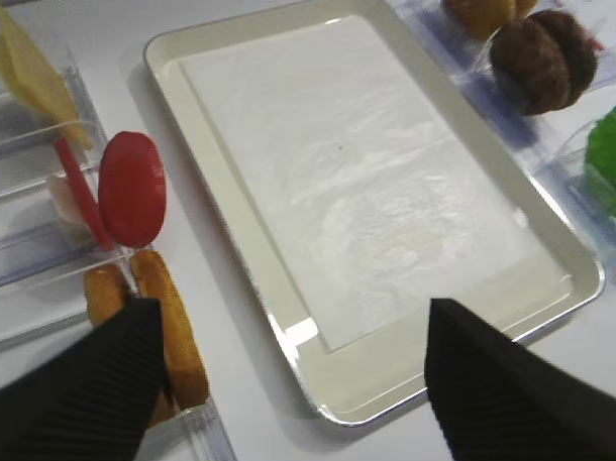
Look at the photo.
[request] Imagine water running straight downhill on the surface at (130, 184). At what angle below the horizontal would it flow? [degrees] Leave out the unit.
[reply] 50
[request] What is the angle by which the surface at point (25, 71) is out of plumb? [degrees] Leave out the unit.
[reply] 17
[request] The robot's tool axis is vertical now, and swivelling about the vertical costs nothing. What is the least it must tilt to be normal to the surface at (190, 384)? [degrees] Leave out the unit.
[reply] 61
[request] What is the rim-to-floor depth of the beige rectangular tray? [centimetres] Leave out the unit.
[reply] 1.5
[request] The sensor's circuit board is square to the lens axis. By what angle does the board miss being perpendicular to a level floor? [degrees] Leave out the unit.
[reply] 62
